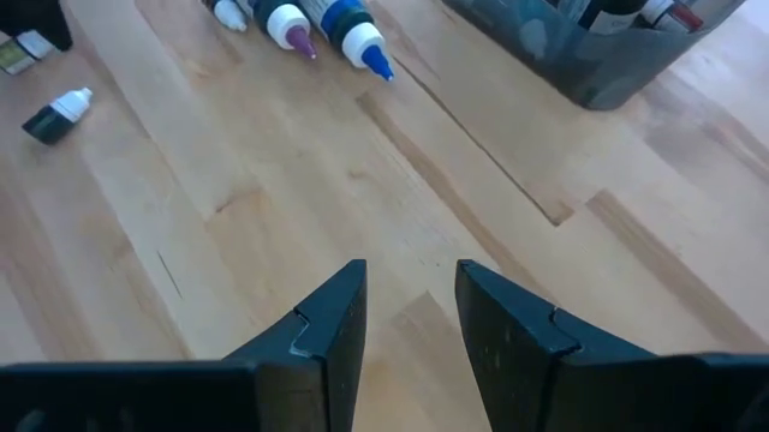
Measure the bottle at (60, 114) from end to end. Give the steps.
True size ~ 4.8 cm
Edges: (35, 137), (90, 90)
Size in the image = sqrt((90 - 35)**2 + (137 - 90)**2) = 72 px
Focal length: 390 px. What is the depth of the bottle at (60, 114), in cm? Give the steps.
Distance = focal length * true size / size in the image = 390 * 4.8 / 72 = 26.0 cm
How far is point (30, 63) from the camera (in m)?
0.30
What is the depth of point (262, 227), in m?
0.26
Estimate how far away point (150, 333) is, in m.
0.24
